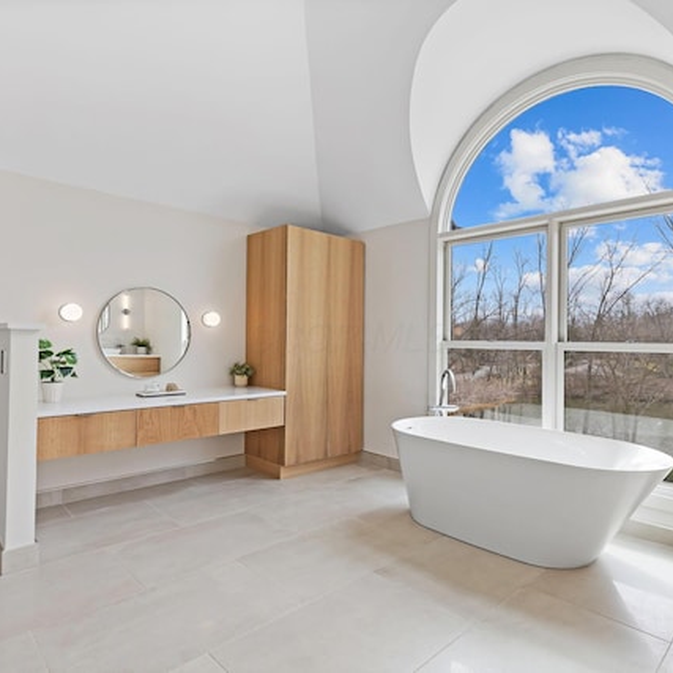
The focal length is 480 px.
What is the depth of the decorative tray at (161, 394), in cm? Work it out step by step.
Edges: (135, 395), (186, 393)
True span ≈ 37.4 cm
Apparent span = √((186 − 135)² + (395 − 393)²) = 51 px
Distance from the camera = focal length × true span ÷ apparent span = 480 × 37.4 ÷ 51 = 352.0 cm
